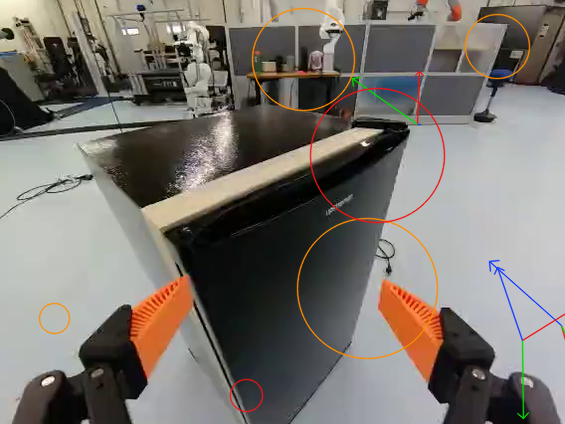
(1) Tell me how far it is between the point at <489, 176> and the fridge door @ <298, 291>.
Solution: Looks like 256 cm.
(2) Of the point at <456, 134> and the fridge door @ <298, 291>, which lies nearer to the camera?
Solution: That's the fridge door @ <298, 291>.
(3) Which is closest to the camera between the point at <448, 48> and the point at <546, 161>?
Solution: The point at <546, 161> is in front.
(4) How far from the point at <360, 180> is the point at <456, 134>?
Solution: Straight line: 364 cm.
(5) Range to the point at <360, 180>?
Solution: The depth is 39 cm.
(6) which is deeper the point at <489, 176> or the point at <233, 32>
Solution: My answer is the point at <233, 32>.
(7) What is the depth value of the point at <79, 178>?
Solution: I'd estimate 229 cm.
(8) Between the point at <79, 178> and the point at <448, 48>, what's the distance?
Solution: Just about 450 cm.
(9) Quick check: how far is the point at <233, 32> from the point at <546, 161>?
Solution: It comes to 367 cm.
